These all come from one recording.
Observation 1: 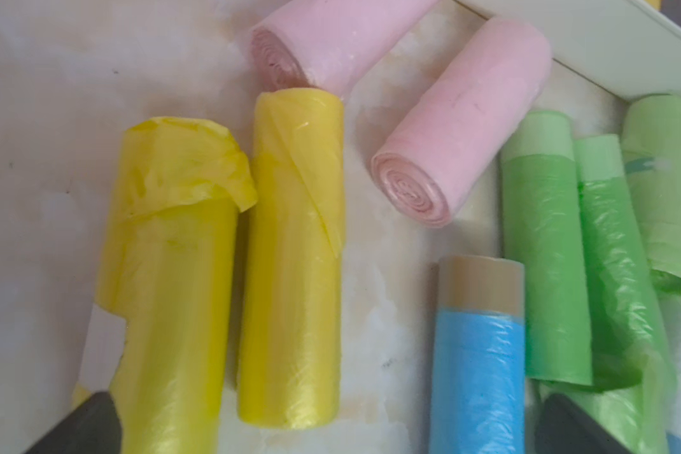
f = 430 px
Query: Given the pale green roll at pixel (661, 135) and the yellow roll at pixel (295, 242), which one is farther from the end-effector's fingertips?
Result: the pale green roll
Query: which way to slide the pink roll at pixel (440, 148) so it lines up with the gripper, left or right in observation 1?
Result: left
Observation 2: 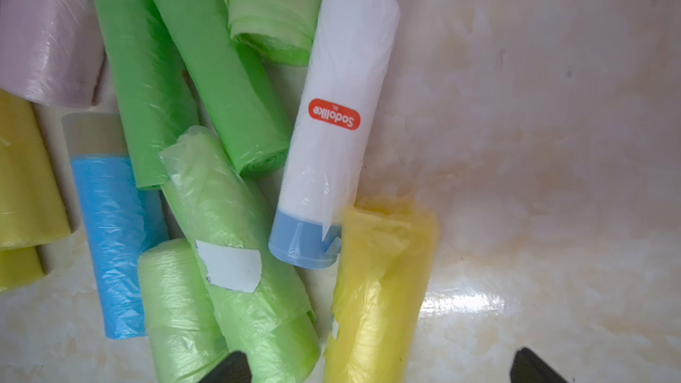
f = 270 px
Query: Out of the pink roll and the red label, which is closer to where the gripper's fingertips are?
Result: the red label
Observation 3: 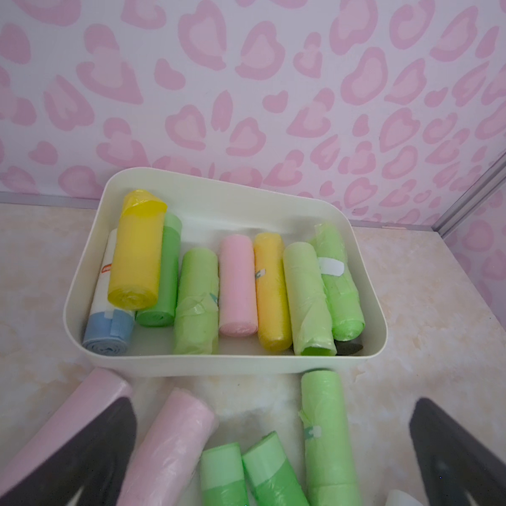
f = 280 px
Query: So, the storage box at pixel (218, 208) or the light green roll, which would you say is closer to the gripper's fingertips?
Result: the light green roll
